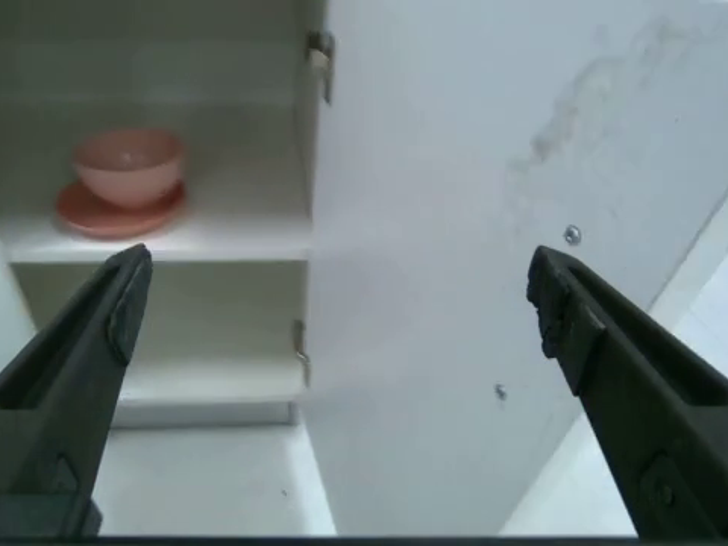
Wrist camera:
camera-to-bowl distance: 660 mm
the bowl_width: 122 mm
